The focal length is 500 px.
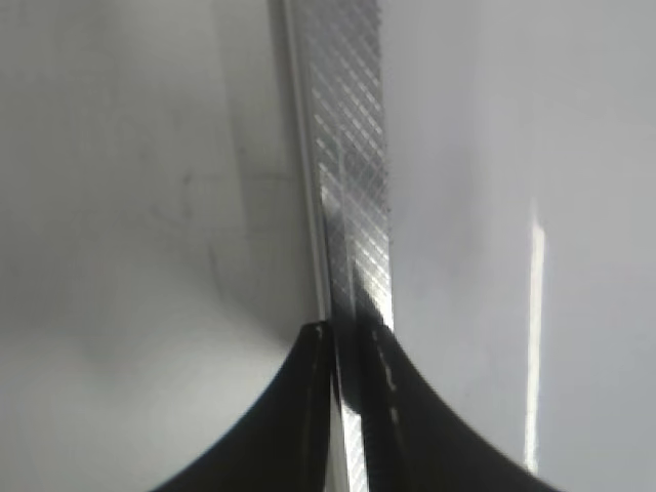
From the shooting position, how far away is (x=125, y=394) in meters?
0.114

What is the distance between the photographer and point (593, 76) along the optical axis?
120 mm

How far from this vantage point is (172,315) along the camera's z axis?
4.41 inches

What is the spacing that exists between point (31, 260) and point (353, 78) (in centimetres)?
7.3

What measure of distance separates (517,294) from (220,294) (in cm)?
7.4

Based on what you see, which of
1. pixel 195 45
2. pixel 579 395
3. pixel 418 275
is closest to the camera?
pixel 195 45

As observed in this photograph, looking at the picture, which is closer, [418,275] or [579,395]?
[418,275]

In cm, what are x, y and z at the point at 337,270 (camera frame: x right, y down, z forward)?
(0.2, 0.9, 10.9)

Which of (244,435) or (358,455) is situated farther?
(358,455)

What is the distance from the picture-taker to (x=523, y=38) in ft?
0.371

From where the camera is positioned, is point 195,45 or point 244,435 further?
point 195,45

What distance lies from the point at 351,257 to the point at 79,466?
0.078m

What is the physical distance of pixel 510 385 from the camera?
0.454 feet

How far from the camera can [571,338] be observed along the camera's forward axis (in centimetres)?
14.0

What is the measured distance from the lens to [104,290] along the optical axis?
4.17 inches

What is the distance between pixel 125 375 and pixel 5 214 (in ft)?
0.138

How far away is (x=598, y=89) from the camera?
0.398 feet

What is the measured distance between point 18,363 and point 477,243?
0.104 metres

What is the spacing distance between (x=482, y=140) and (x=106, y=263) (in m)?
0.086

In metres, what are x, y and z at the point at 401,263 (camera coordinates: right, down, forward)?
(0.017, 0.008, 0.117)

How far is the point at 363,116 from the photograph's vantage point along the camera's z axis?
102 millimetres

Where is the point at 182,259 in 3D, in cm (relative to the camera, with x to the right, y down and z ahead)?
(-3.1, 0.6, 10.8)

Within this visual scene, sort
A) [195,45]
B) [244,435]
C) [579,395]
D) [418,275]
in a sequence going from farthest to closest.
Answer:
[579,395]
[418,275]
[195,45]
[244,435]
